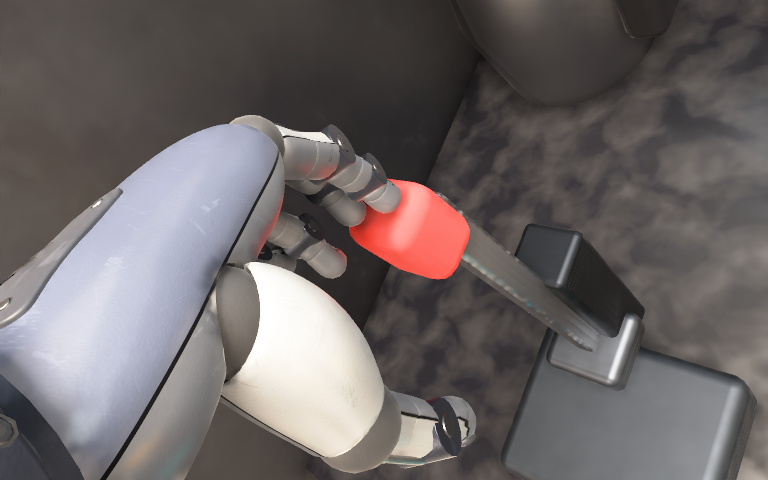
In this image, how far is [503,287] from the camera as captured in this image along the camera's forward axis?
294 millimetres

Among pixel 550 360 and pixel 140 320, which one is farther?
pixel 550 360

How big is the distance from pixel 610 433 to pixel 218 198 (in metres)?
0.404

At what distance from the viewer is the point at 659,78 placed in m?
0.586

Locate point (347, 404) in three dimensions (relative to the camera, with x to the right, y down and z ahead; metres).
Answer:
(-0.008, 0.034, 0.109)

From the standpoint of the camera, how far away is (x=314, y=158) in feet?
0.527

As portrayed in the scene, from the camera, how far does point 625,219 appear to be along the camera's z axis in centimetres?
54.5

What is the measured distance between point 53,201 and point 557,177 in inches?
20.08

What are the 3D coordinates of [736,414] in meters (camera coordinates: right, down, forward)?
(0.249, 0.123, 0.371)

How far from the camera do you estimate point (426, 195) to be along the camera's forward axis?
223mm

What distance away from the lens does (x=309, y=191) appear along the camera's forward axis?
0.694ft

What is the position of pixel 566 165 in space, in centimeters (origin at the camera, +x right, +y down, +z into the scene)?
(21.4, -8.7, 61.4)

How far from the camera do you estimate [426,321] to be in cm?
64.7

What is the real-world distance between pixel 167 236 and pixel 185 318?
1.7 centimetres

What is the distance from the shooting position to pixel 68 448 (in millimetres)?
66

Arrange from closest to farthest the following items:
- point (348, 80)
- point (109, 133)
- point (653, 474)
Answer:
1. point (653, 474)
2. point (109, 133)
3. point (348, 80)

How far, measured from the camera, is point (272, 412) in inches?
4.03

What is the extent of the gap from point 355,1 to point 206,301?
0.584m

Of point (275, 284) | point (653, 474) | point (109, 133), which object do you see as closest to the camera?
point (275, 284)

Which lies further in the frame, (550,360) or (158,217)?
(550,360)

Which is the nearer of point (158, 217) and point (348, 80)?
point (158, 217)

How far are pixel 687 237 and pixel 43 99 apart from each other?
1.880 ft

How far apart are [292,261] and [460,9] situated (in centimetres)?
45.0
